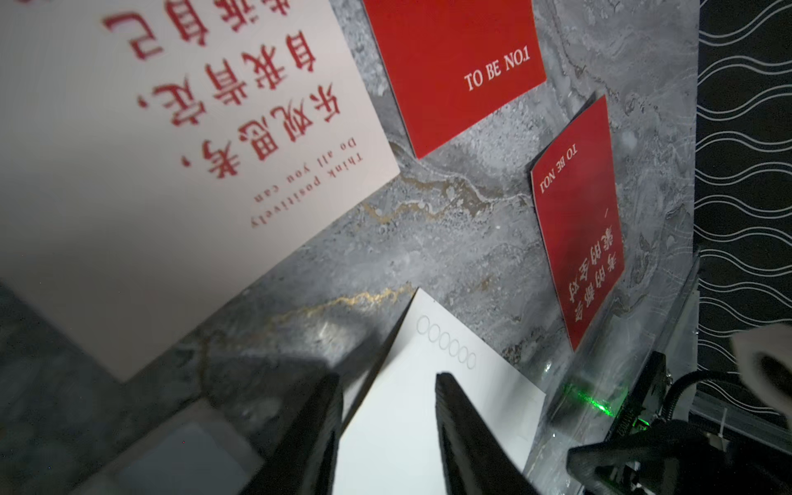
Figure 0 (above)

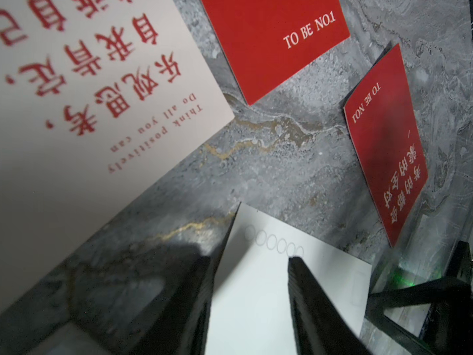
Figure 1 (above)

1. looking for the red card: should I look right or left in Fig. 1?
right
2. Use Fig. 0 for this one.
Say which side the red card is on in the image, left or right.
right
